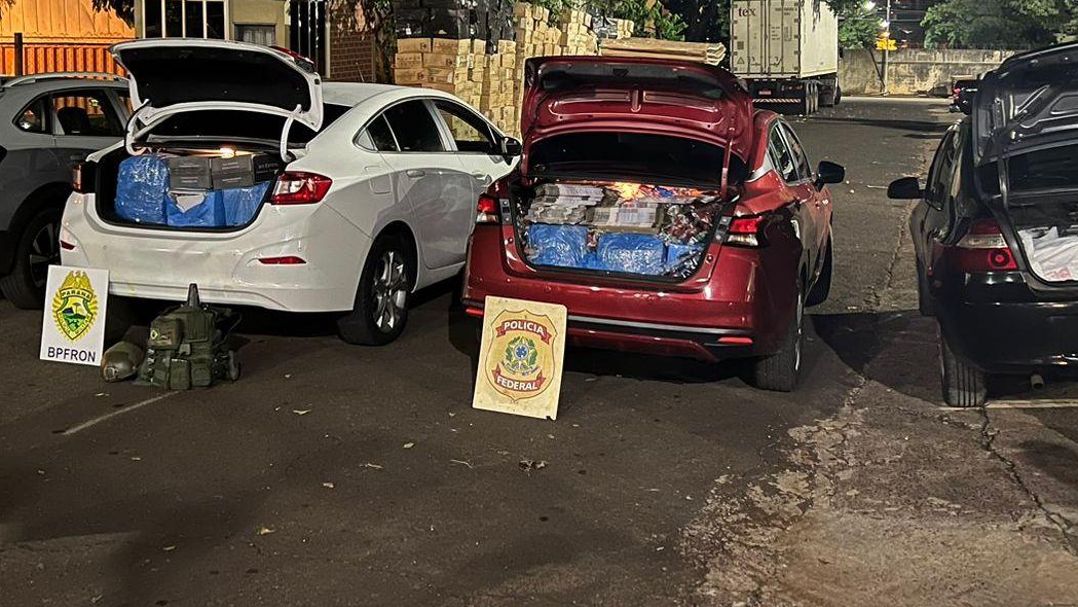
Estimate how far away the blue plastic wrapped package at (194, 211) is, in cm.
735.9
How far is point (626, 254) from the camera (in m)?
6.426
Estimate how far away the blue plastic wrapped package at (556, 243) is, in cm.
659.8
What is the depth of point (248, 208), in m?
7.266
